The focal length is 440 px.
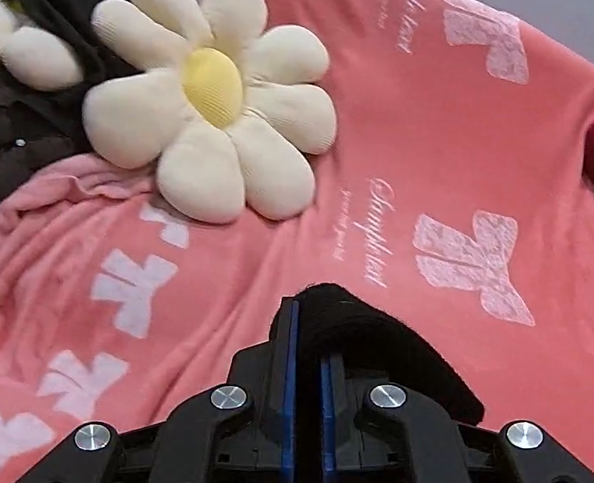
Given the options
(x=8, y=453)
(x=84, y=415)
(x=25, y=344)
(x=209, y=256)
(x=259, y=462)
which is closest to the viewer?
(x=259, y=462)

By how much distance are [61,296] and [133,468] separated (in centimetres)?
45.4

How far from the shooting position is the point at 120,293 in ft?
1.561

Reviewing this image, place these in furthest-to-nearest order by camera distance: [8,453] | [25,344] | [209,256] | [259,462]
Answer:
[209,256] > [25,344] > [8,453] > [259,462]

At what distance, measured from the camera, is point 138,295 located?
48.0 cm

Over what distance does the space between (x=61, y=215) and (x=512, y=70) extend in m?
0.901

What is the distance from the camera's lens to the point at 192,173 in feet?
1.990

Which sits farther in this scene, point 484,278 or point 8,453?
point 484,278

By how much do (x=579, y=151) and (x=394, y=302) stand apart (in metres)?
0.609

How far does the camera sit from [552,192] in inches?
31.38

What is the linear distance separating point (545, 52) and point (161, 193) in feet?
2.834

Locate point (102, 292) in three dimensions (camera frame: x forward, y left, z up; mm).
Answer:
(469, 226, -62)

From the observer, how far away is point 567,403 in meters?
0.470

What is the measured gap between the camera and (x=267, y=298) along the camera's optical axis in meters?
0.538

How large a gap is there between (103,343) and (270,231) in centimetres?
32.1

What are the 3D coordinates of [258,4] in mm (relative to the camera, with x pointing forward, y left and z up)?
(789, 81, 479)

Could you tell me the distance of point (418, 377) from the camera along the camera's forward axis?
10.5 centimetres

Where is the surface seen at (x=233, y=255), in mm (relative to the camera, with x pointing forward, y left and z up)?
(590, 87, -19)

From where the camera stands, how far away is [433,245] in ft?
2.419

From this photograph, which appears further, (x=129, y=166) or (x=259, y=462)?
(x=129, y=166)

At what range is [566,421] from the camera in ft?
1.441

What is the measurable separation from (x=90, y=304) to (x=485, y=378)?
1.562ft
